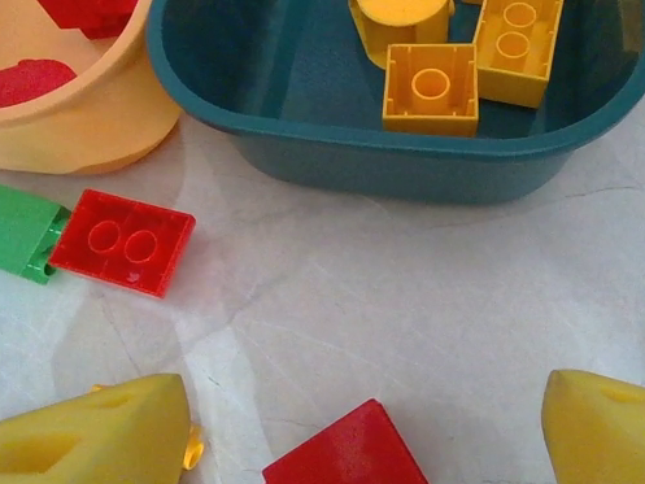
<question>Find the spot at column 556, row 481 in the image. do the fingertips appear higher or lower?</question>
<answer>Higher</answer>
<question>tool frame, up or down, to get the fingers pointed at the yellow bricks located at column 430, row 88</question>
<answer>Up</answer>
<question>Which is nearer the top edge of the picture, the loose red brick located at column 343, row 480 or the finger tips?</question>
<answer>The finger tips</answer>
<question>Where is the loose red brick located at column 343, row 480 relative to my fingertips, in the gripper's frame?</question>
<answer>Left by 0.005 metres / down by 0.058 metres / forward by 0.025 metres</answer>
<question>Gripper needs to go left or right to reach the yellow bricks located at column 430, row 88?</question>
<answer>Right</answer>
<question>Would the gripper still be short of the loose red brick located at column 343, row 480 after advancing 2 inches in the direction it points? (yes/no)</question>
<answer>No</answer>
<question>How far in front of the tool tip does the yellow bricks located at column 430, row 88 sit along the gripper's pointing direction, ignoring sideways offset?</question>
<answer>0.114 metres</answer>
